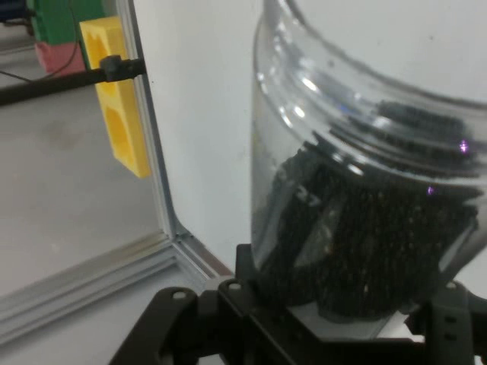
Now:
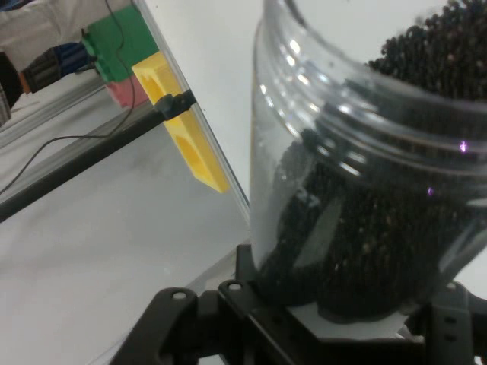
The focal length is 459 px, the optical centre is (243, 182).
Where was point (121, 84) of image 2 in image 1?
[53, 47]
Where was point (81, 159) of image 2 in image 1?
[1, 92]
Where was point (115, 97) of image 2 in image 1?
[42, 59]
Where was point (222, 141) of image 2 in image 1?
[161, 119]
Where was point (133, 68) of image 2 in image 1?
[82, 23]
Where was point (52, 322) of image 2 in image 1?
out of view
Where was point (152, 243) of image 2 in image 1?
[45, 216]
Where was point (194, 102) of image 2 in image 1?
[143, 72]
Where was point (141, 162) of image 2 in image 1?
[55, 131]
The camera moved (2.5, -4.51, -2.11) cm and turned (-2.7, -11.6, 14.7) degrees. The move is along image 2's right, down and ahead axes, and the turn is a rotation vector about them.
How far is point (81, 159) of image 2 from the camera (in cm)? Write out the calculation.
Same point in image 1: (1, 92)
Lens distortion: small
With the camera's turn undone = (1, 92) rotated by (2.7, 11.6, -14.7) degrees = (92, 126)
Shift in y = 126 - 159 = -33 px
Pixels from centre = 126 - 182 = -56 px
Depth = (focal length × move down - pixels from centre × move ahead) / shift = (459 × (-4.51) - (-56) × (-2.11)) / (-33) = (-2070.09 - 118.16) / (-33) = -2188.25 / (-33) = 66.3 cm
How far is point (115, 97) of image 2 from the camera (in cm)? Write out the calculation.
Same point in image 1: (42, 59)
Lens distortion: small
With the camera's turn undone = (42, 59) rotated by (2.7, 11.6, -14.7) degrees = (117, 86)
Shift in y = 86 - 97 = -11 px
Pixels from centre = 86 - 182 = -96 px
Depth = (focal length × move down - pixels from centre × move ahead) / shift = (459 × (-4.51) - (-96) × (-2.11)) / (-11) = (-2070.09 - 202.56) / (-11) = -2272.65 / (-11) = 206.6 cm
